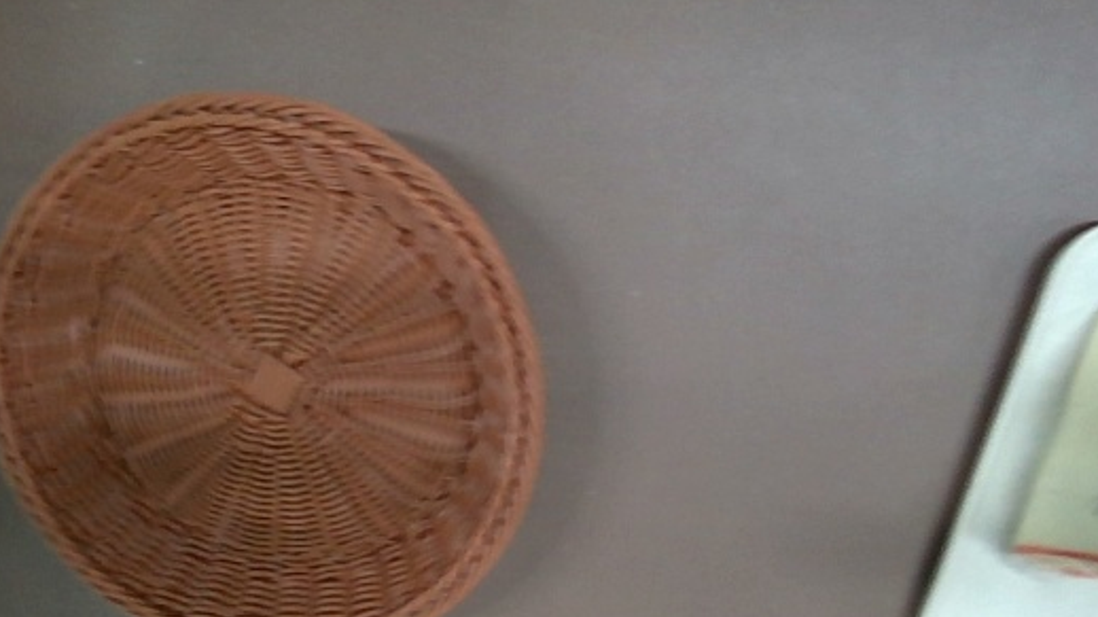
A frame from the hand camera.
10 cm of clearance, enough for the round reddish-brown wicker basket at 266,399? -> no
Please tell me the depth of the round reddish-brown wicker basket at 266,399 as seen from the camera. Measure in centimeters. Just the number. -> 46.1
